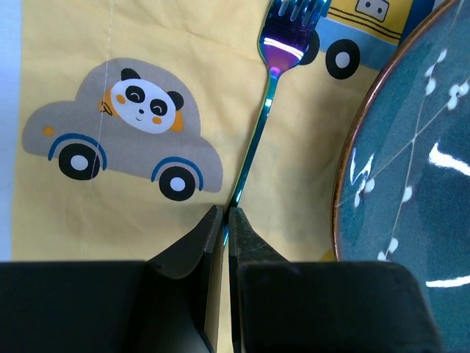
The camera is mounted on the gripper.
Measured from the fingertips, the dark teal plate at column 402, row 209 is 99 mm away.
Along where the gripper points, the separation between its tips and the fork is 57 mm.
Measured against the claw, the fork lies right.
